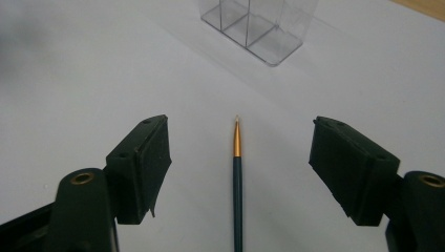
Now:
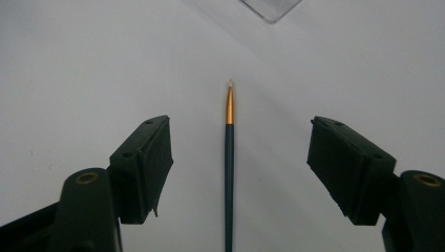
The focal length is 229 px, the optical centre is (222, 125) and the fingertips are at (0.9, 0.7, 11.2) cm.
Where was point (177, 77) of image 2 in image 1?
[187, 113]
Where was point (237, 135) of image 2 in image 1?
[245, 168]
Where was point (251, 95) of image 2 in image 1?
[257, 129]
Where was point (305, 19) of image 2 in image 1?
[305, 62]
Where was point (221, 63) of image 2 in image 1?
[228, 101]
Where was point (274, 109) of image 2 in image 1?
[280, 142]
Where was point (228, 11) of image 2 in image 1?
[233, 57]
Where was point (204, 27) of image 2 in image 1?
[211, 71]
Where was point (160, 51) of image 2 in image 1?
[171, 91]
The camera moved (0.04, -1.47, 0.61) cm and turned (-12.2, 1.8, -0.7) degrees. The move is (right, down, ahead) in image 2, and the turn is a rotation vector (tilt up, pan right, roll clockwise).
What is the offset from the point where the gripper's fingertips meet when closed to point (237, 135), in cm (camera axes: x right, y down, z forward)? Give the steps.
In image 1: (245, 168)
Lens distortion: small
Corrected for the turn = (245, 168) rotated by (12.2, -1.8, 0.7) degrees = (237, 119)
Parallax in y = 119 - 135 = -16 px
Pixels from centre = 119 - 125 = -6 px
Depth = (focal length * move down - pixels from centre * move ahead) / parallax = (229 * (-1.47) - (-6) * 0.61) / (-16) = (-336.63 - (-3.66)) / (-16) = -332.97 / (-16) = 20.8 cm
Right of the camera = (x - centre x) * depth / focal length = (237 - 222) * 20.8 / 229 = 1.4 cm
Down from the camera = (y - centre y) * depth / focal length = (135 - 125) * 20.8 / 229 = 0.9 cm
From the fingertips = (right, down, depth) - fingertips = (1.4, 0.9, 20.8) - (0.9, 0.7, 11.2) = (0.5, 0.2, 9.6) cm
Is that point where the fingertips would close? no
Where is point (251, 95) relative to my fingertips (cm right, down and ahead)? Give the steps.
In image 1: (257, 129)
Lens distortion: small
Corrected for the turn = (257, 129) rotated by (12.2, -1.8, 0.7) degrees = (250, 80)
Parallax in y = 80 - 95 = -15 px
Pixels from centre = 80 - 125 = -45 px
Depth = (focal length * move down - pixels from centre * move ahead) / parallax = (229 * (-1.47) - (-45) * 0.61) / (-15) = (-336.63 - (-27.45)) / (-15) = -309.18 / (-15) = 20.6 cm
Right of the camera = (x - centre x) * depth / focal length = (251 - 222) * 20.6 / 229 = 2.6 cm
Down from the camera = (y - centre y) * depth / focal length = (95 - 125) * 20.6 / 229 = -2.7 cm
From the fingertips = (right, down, depth) - fingertips = (2.6, -2.7, 20.6) - (0.9, 0.7, 11.2) = (1.7, -3.4, 9.4) cm
Is that point where the fingertips would close? no
